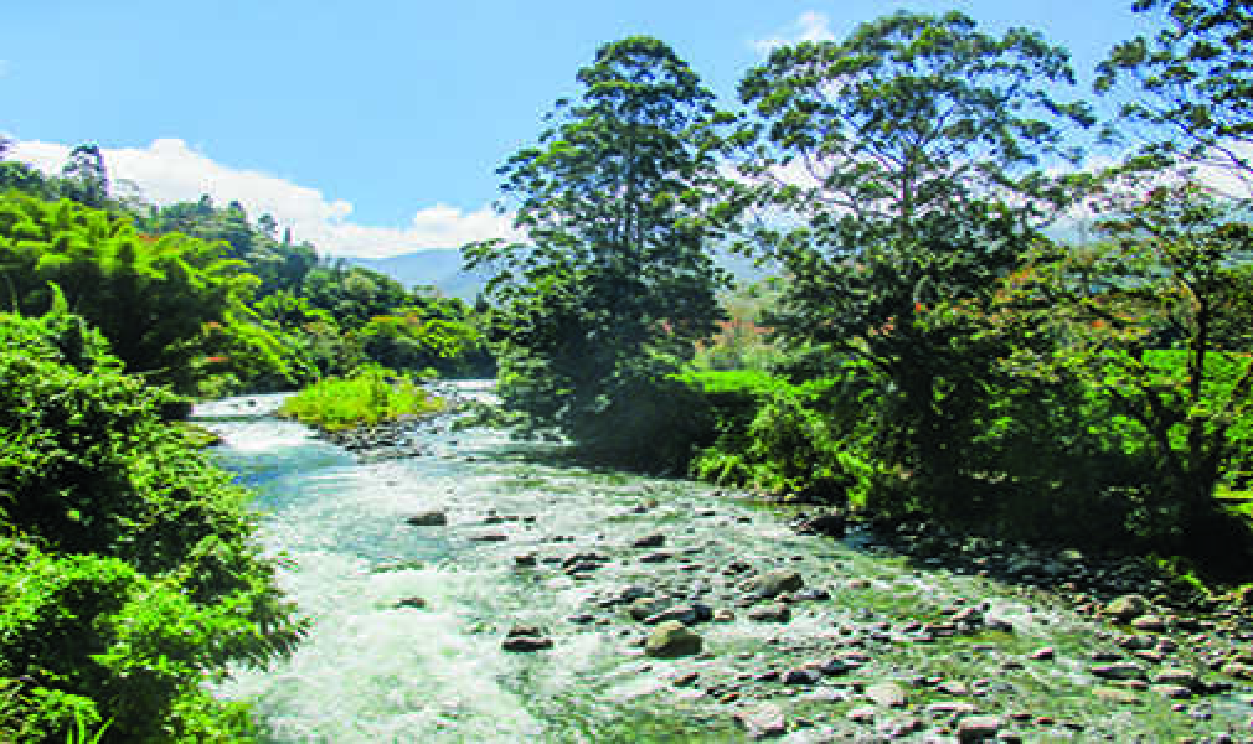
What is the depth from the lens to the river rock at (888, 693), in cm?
497.7
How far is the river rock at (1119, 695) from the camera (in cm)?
496.5
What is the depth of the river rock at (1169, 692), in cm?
498.0
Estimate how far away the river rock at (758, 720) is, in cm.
462.3
